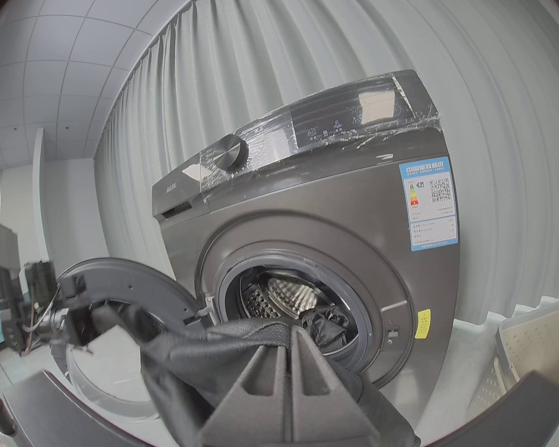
Next: the point at (122, 215) or the point at (178, 251), which is closer to the camera?
the point at (178, 251)
What's the distance to the point at (406, 363) from the camera position?
8.4 inches
Order the point at (417, 222) and the point at (269, 217) by distance to the camera: which is closest?
the point at (417, 222)
How far away from the viewer does the point at (161, 108) sit?
46.0 inches
Find the depth of the point at (422, 250).
7.4 inches
Compute the norm of the vector from the point at (269, 217) to the point at (122, 215).
104.2 inches
Measure how far the point at (178, 251) and the point at (161, 108) are from each other.
58.2 inches
